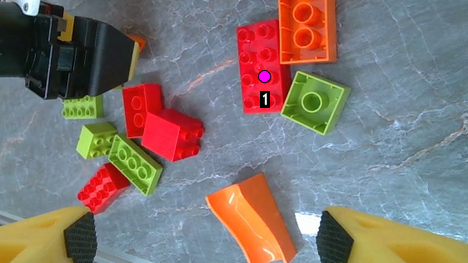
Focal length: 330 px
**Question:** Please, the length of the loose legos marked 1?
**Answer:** close to 2.5 in

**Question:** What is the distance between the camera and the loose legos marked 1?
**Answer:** Looks like 8.9 in.

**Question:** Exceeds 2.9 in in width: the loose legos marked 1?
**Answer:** no

